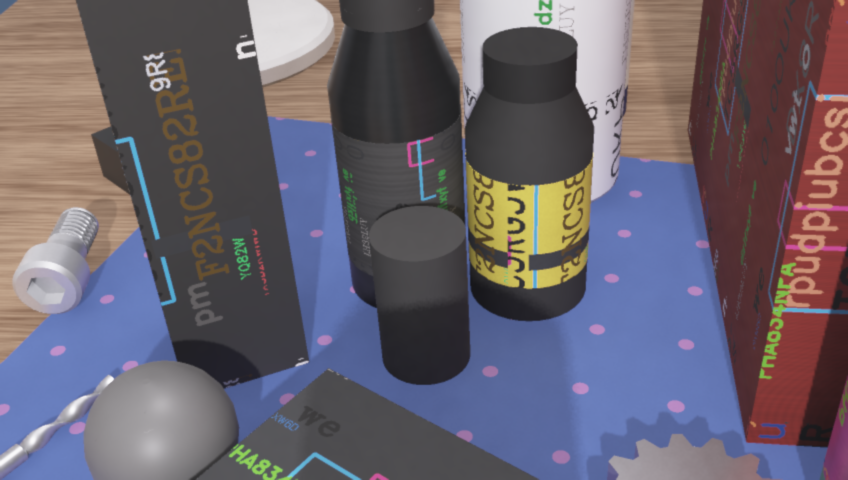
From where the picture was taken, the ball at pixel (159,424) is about 24.8 cm away.
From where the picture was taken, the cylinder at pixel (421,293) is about 28.7 cm away.
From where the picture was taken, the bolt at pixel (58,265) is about 33.8 cm away.
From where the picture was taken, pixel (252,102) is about 26.2 cm away.
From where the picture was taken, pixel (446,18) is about 57.1 cm away.
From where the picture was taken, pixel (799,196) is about 23.0 cm away.
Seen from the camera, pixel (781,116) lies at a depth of 24.8 cm.
